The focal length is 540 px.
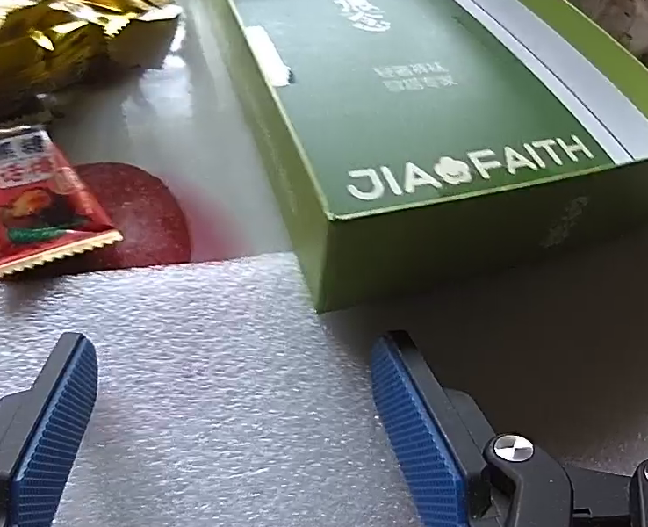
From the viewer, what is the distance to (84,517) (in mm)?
102

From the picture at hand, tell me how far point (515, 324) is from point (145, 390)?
0.329 ft

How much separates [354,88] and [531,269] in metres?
0.10

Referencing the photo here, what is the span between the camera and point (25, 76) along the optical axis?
0.17 m

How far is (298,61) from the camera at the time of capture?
211 millimetres

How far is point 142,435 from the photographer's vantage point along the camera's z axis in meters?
0.12

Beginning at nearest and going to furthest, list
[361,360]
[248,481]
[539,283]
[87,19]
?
1. [248,481]
2. [361,360]
3. [539,283]
4. [87,19]

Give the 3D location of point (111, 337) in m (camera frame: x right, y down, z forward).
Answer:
(-0.053, 0.020, 0.129)

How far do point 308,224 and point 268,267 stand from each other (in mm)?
24

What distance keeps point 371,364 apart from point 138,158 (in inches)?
4.20

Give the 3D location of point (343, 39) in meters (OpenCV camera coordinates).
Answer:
(0.011, -0.098, 0.225)

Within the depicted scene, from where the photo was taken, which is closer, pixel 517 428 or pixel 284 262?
pixel 517 428

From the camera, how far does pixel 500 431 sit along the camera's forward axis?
0.13 metres

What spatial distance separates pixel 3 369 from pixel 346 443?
3.42 inches

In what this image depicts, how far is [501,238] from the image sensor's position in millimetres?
139

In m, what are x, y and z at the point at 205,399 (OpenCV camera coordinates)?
(-0.027, 0.033, 0.124)

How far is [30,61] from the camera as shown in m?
0.16

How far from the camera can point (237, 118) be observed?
7.54 inches

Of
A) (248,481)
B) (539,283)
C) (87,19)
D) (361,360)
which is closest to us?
(248,481)

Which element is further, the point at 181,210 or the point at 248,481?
the point at 181,210

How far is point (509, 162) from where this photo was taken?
182 mm

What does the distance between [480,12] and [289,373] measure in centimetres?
22.2

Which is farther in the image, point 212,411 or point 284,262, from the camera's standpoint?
point 284,262
